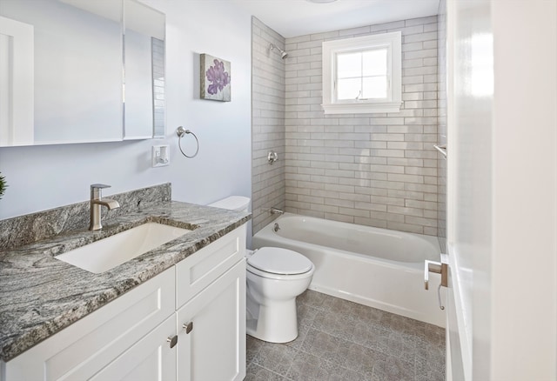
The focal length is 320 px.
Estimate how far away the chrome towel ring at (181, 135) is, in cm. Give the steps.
Endpoints: (183, 126), (188, 158)
Real size ≈ 21.0 cm
Apparent size = √((188 − 183)² + (158 − 126)²) = 32 px
Distance = focal length × real size ÷ apparent size = 320 × 21.0 ÷ 32 = 210.0 cm
